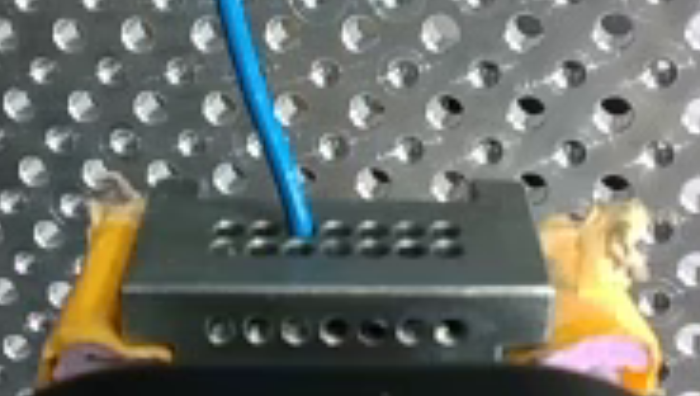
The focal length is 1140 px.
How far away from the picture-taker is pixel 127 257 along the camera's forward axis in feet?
0.408

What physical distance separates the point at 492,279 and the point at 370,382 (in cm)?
3.2

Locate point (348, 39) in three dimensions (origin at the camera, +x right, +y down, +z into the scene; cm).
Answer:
(0.0, -3.9, 27.9)

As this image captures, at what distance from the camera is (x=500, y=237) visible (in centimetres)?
12.1

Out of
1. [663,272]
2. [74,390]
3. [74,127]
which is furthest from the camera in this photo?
[74,127]

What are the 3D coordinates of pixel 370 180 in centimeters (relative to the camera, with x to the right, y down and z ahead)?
(0.5, -0.4, 29.5)

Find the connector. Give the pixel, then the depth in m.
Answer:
(325, 257), 0.118 m

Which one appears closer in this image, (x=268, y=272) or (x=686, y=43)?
(x=268, y=272)

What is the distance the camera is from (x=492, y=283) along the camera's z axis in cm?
11.4

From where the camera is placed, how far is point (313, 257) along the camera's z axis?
0.118 meters

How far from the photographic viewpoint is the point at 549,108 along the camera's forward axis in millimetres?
272

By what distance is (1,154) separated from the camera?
1.059 ft

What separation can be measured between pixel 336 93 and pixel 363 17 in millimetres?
21

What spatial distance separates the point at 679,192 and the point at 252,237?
17.4 centimetres

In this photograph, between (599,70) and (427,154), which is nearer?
(599,70)

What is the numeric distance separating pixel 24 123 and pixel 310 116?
0.084 m

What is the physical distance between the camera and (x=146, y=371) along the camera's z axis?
0.086 metres

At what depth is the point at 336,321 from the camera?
11.7cm
